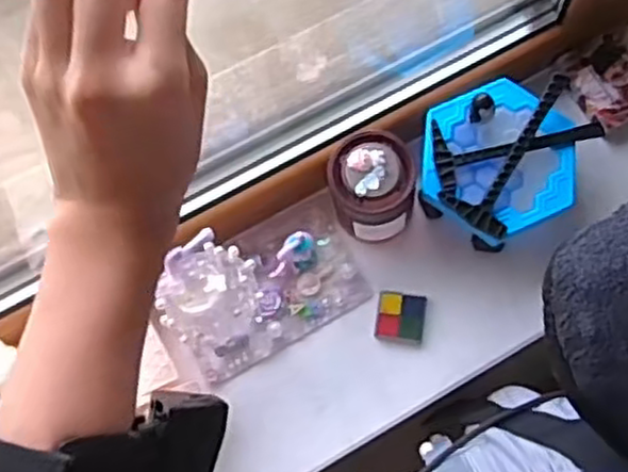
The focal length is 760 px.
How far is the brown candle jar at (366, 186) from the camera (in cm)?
60.2
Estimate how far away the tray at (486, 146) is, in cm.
62.4
